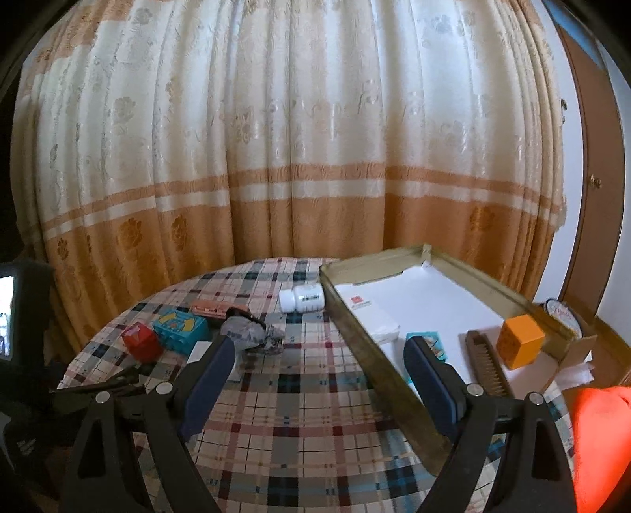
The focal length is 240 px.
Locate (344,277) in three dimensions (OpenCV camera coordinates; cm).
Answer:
(3.7, 0.8, 34.9)

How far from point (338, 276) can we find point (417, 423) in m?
0.237

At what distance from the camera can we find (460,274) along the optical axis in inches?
12.27

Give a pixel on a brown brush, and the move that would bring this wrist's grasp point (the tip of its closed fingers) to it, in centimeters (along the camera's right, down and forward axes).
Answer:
(487, 365), offset (15.8, 5.2, 4.5)

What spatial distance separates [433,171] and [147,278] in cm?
81.1

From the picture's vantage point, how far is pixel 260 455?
0.140 m

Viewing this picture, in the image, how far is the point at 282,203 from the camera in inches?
18.31

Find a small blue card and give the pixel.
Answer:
(432, 339)

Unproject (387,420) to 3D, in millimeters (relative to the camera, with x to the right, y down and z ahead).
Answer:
(57, 124, 168)

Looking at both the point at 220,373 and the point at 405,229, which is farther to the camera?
the point at 405,229

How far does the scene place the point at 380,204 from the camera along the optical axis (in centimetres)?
43.6

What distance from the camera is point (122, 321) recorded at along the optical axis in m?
0.261

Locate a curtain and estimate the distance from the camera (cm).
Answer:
(296, 138), 40.8 cm

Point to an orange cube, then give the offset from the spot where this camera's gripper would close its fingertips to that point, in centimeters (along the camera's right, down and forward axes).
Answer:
[519, 341], offset (18.6, 2.9, 3.1)

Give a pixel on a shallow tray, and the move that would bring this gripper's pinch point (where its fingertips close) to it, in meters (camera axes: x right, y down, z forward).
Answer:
(379, 355), offset (0.047, 0.030, 0.050)

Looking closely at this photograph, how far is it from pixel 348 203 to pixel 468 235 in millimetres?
369

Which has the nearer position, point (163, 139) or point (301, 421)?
point (301, 421)

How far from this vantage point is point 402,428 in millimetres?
154

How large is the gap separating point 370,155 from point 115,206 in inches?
24.10

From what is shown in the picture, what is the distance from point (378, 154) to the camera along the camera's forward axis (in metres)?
0.398

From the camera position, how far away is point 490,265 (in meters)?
0.567

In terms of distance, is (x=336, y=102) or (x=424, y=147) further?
(x=424, y=147)
